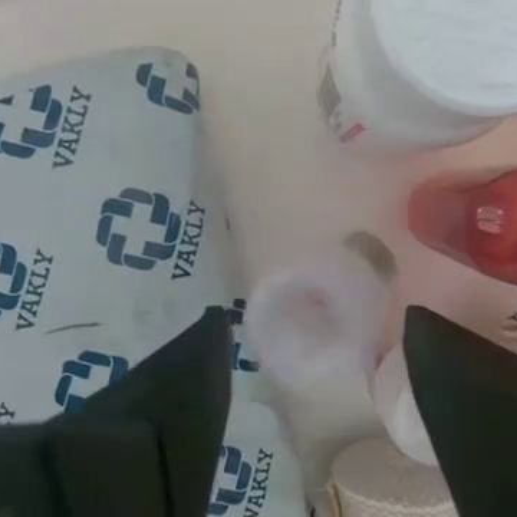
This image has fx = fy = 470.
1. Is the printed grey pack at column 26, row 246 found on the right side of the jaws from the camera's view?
No
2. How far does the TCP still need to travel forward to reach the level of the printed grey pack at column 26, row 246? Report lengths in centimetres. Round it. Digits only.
4
